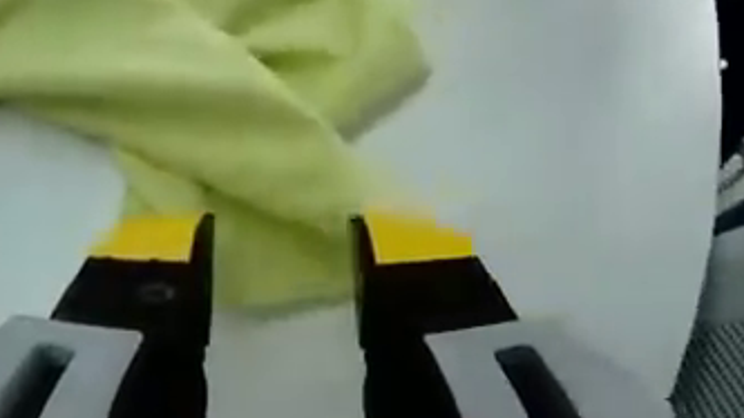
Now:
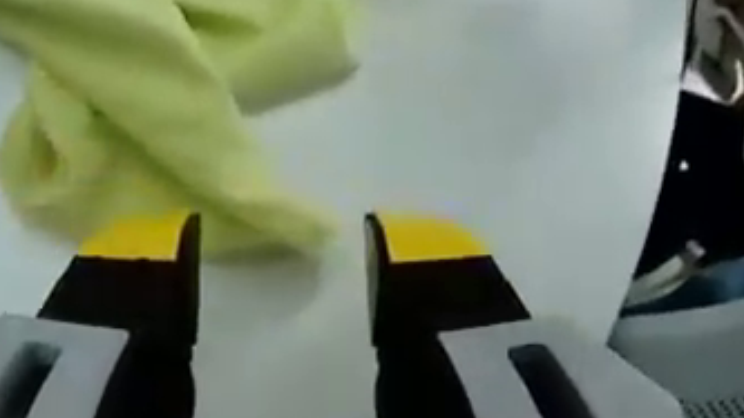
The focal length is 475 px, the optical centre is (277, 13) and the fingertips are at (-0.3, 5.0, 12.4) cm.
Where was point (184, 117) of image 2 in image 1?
[299, 169]
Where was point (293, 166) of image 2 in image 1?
[406, 183]
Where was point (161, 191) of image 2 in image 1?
[290, 244]
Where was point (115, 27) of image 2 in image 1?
[195, 93]
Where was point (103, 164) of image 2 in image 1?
[231, 239]
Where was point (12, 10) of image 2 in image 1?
[77, 100]
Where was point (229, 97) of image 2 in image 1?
[332, 134]
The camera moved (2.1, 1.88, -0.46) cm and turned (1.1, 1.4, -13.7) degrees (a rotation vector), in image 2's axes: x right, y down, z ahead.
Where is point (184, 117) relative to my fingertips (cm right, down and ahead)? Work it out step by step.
Same point in image 1: (299, 169)
Lens distortion: small
Without the rotation = (299, 169) rotated by (-1.1, -1.4, 13.7) degrees = (249, 179)
Shift in x = 249 − 184 = 65 px
Pixels from centre = 249 − 277 = -28 px
Depth = (focal length × move right − pixels from centre × move ahead) ÷ shift = (475 × 2.1 − (-28) × (-0.46)) ÷ 65 = (997.5 − 12.88) ÷ 65 = 984.62 ÷ 65 = 15.1 cm
Right of the camera = (x − centre x) × depth ÷ focal length = (184 − 277) × 15.1 ÷ 475 = -3.0 cm
Down from the camera = (y − centre y) × depth ÷ focal length = (117 − 13) × 15.1 ÷ 475 = 3.3 cm
From the fingertips = (right, down, depth) − fingertips = (-3.0, 3.3, 15.1) − (-0.3, 5.0, 12.4) = (-2.7, -1.7, 2.7) cm
Between the fingers? no
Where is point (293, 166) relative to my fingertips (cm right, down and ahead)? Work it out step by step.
Same point in image 1: (406, 183)
Lens distortion: too large to triangulate
Depth ≈ 16.7 cm
Right of the camera ≈ 0.6 cm
Down from the camera ≈ 5.6 cm
From the fingertips = (right, down, depth) − fingertips = (0.6, 5.6, 16.7) − (-0.3, 5.0, 12.4) = (0.9, 0.6, 4.3) cm
Between the fingers? no
